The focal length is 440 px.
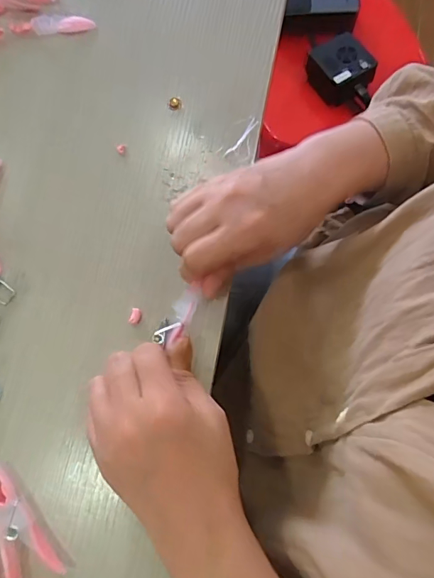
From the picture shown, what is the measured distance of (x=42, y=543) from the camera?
27.8cm

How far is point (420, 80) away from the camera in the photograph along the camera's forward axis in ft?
1.089

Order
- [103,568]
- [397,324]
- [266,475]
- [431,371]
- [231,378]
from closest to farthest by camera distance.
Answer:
[431,371]
[397,324]
[103,568]
[266,475]
[231,378]

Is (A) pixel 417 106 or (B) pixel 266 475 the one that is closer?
(A) pixel 417 106

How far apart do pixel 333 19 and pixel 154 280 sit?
1.900 ft

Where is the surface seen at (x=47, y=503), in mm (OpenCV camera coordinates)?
(-112, 142, 289)

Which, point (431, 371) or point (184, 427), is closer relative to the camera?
point (431, 371)

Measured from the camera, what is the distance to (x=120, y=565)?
28.6cm

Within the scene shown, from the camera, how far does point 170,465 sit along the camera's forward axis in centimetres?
23.9

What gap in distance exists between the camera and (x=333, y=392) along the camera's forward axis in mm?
282

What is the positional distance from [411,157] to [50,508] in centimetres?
34.4

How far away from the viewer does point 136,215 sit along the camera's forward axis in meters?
0.341

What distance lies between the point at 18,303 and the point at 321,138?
9.95 inches

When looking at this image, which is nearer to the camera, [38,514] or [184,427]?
[184,427]

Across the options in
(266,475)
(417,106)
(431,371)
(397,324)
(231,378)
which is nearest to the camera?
(431,371)

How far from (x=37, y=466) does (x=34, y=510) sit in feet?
0.088

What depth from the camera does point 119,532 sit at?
29.4 centimetres

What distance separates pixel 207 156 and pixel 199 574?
28.0cm

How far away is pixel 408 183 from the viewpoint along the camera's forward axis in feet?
1.090

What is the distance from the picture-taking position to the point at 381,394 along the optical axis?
0.219m

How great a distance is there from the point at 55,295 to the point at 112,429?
0.423ft

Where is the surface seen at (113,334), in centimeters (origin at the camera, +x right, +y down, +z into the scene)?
(-7.5, 3.3, 31.7)

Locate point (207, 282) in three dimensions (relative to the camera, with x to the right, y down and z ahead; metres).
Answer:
(-0.006, -0.004, 0.295)
